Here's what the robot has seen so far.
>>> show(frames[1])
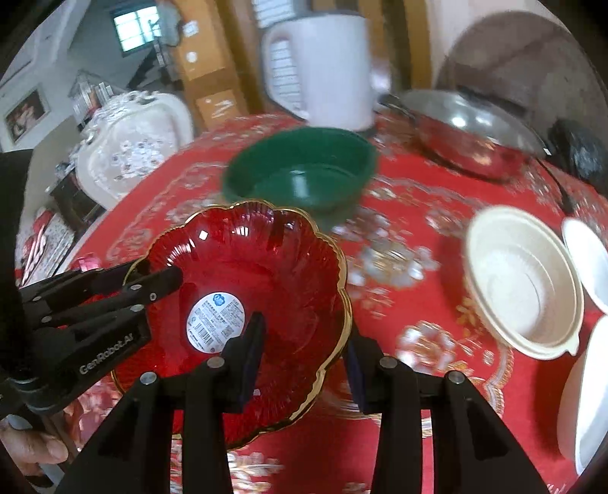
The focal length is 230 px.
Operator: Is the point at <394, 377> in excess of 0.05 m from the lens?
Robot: yes
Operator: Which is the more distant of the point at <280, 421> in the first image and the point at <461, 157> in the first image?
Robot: point at <461, 157> in the first image
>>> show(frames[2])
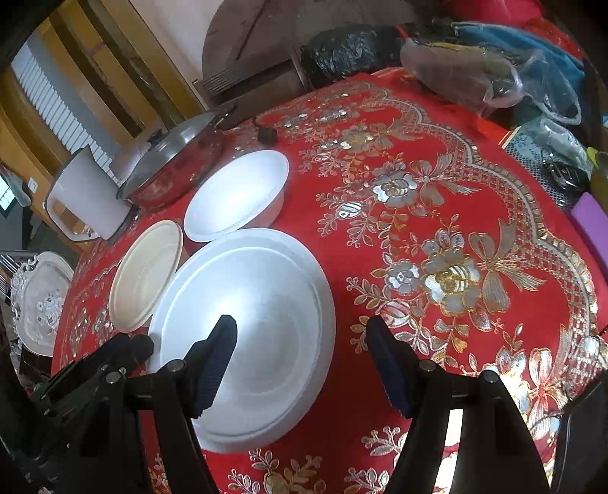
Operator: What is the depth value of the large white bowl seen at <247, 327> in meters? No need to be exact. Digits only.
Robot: 0.17
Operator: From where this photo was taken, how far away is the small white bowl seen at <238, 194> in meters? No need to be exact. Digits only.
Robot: 0.27
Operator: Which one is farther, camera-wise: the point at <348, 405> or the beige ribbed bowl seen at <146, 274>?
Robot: beige ribbed bowl seen at <146, 274>
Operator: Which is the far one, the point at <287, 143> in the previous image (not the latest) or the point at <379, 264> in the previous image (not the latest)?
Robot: point at <287, 143> in the previous image (not the latest)
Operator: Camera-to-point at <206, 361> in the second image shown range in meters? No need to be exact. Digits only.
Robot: 0.08
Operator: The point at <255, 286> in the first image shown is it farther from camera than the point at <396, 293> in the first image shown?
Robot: no
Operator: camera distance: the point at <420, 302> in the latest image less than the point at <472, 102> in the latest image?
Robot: yes
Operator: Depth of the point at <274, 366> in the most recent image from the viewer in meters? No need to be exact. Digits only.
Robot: 0.15
